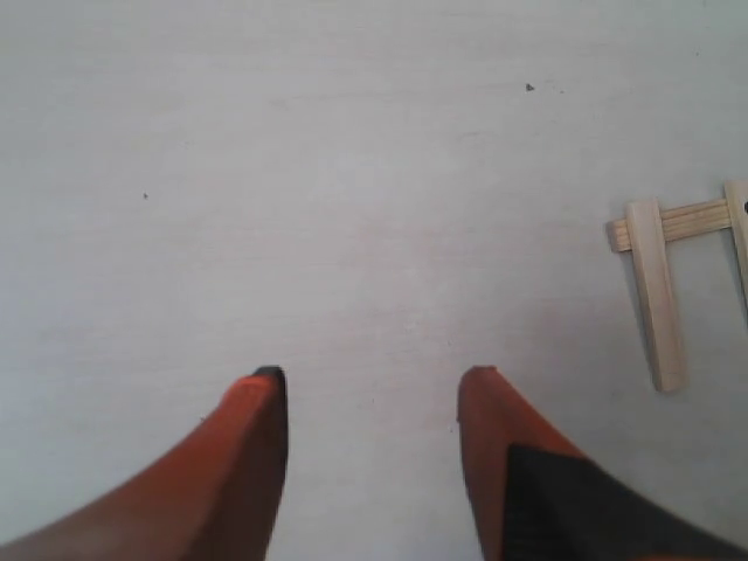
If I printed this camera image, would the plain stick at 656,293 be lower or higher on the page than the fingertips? higher
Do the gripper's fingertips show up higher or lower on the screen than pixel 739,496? higher
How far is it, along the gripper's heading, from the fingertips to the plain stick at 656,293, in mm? about 200 millimeters
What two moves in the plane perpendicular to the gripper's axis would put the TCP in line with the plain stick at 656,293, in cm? right: 16.0 centimeters, down: 6.5 centimeters
